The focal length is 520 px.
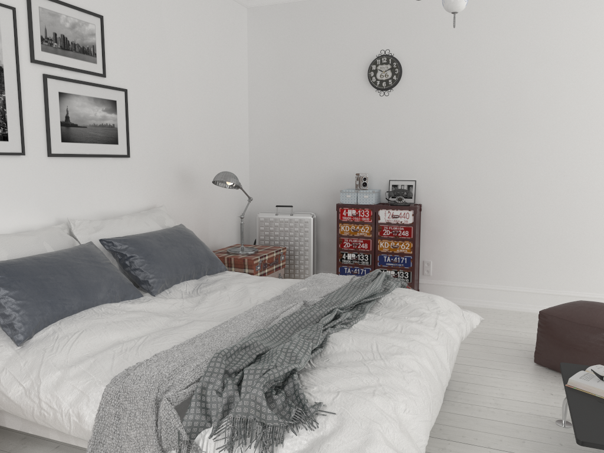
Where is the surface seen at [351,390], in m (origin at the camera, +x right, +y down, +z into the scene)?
(0.18, 0.58, 1.87)

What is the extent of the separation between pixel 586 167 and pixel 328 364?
335cm

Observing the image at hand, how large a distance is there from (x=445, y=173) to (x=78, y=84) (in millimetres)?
3142

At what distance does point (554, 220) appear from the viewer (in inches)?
178

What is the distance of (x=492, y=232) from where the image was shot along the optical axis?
15.4 ft

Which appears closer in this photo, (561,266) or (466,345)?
(466,345)

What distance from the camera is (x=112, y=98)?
11.9 feet

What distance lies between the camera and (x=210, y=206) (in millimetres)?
4888

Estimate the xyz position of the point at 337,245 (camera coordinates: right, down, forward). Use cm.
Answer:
(34, 18, 498)

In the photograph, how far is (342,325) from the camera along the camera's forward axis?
2507mm

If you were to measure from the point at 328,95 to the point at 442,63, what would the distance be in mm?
1100

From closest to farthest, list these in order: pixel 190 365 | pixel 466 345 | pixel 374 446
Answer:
pixel 374 446 → pixel 190 365 → pixel 466 345

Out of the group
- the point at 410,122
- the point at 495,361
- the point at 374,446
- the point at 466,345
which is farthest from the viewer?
the point at 410,122

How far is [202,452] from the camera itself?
5.65 ft

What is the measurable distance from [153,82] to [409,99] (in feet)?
7.52

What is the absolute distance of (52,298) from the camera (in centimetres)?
242

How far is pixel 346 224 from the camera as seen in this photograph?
16.1 ft

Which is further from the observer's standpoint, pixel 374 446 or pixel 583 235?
pixel 583 235

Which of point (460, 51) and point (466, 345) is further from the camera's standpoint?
point (460, 51)

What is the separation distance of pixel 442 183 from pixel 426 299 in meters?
1.99

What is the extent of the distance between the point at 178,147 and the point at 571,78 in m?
3.31

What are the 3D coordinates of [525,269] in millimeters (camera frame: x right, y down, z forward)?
(1980, 379, 4640)

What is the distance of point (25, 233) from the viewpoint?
2.83 meters
